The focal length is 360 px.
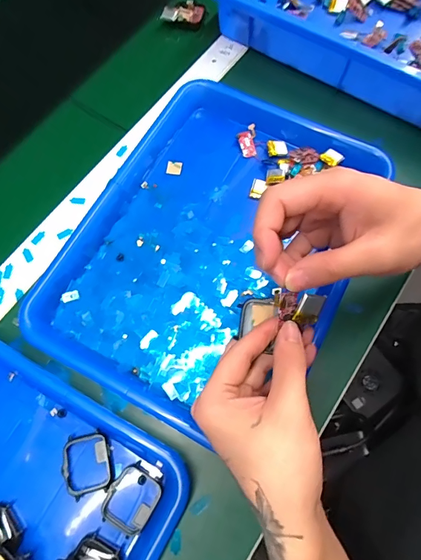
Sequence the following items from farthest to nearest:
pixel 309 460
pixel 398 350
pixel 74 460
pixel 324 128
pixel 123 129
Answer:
pixel 123 129 → pixel 398 350 → pixel 324 128 → pixel 74 460 → pixel 309 460

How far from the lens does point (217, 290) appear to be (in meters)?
0.35

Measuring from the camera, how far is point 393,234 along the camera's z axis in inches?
8.48

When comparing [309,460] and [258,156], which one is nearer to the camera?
[309,460]

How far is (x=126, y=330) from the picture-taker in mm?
339

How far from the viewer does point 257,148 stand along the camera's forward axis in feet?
1.32

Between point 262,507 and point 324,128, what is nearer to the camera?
point 262,507

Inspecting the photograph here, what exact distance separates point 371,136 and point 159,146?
238 mm

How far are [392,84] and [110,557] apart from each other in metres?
0.50

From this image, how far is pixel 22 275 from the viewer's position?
36.5 centimetres

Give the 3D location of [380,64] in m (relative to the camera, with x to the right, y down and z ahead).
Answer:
(0.171, -0.217, 0.367)

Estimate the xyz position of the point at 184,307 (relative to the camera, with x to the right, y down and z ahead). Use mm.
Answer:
(-24, 26, 344)

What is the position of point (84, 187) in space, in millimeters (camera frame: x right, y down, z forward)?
(-139, -102, 401)

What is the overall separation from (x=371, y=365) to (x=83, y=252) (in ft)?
1.12

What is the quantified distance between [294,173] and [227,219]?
8.4cm

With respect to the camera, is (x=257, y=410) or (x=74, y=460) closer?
(x=257, y=410)

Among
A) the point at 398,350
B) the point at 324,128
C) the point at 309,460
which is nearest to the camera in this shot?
the point at 309,460

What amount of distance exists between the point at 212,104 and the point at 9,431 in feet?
1.27

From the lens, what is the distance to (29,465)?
0.31 meters

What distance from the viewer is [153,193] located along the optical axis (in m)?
0.39

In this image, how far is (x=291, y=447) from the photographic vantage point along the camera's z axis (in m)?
0.21

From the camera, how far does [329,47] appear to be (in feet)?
1.26

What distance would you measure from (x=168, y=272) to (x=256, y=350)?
0.483 ft
